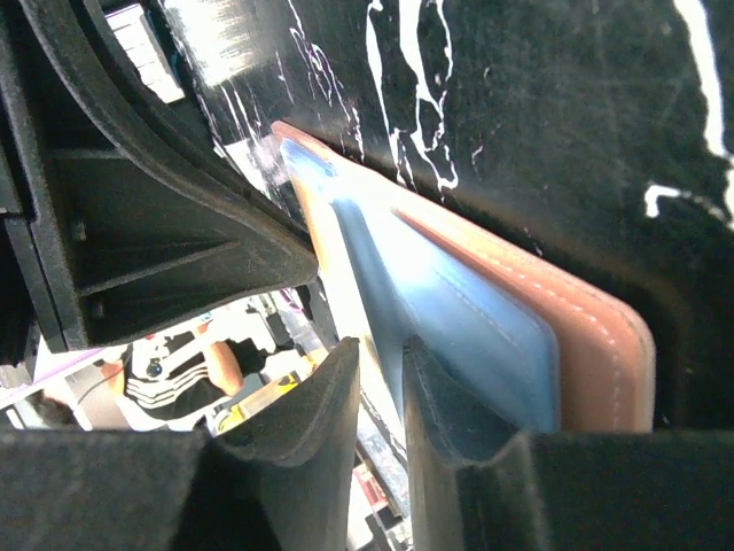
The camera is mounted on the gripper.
[request] how far point x=54, y=363 from the pale credit card at pixel x=340, y=258
In cm, please. A rough figure will do. Just the number.
[reply] 78
[request] Checking: how far is point x=697, y=504 from my camera right now (cm)? A rough figure will do. Just the number.
[reply] 3
[request] distance point x=87, y=423 and point x=131, y=140
In cm, please. A rough figure will do. Just the number.
[reply] 107
[request] What's the distance from my viewpoint to the pale credit card at pixel x=340, y=258 (cm)? A rough figure will do. Just the number.
[reply] 15
[request] Find which of point x=359, y=116 and point x=156, y=246 lies farther from the camera.
[reply] point x=156, y=246
